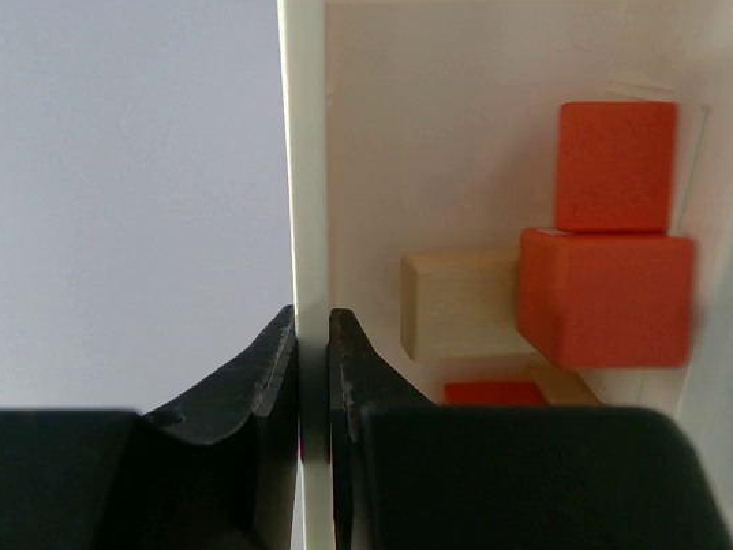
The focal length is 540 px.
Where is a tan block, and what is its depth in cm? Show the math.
Pixel: (457, 292)
Endpoints: (401, 307), (515, 301)
Size in the image = √((515 − 401)² + (307 − 301)²) = 114 px
Actual size ≈ 3.9 cm
Distance = focal length × actual size ÷ size in the image = 540 × 3.9 ÷ 114 = 18.5 cm
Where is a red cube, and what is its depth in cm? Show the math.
Pixel: (606, 299)
Endpoints: (602, 367), (608, 235)
Size in the image = √((608 − 602)² + (367 − 235)²) = 132 px
Actual size ≈ 4.0 cm
Distance = focal length × actual size ÷ size in the image = 540 × 4.0 ÷ 132 = 16.4 cm
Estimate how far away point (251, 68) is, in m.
0.556
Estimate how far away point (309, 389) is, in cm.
11.9
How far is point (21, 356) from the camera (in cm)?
55.3
